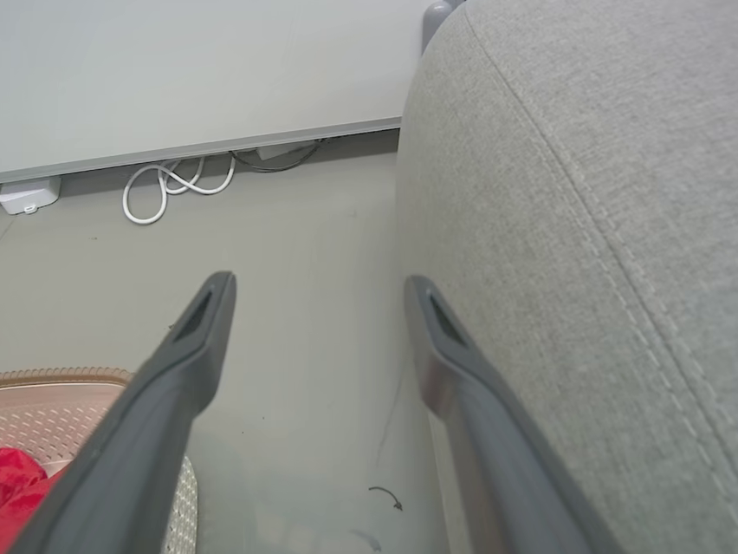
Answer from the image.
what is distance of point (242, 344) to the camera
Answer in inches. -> 19.7 in
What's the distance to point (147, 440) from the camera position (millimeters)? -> 62 mm
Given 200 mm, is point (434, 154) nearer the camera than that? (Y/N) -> N
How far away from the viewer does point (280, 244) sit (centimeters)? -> 60.5 cm
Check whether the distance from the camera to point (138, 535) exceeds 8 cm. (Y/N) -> N
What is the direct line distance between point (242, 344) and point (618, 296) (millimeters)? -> 437 mm
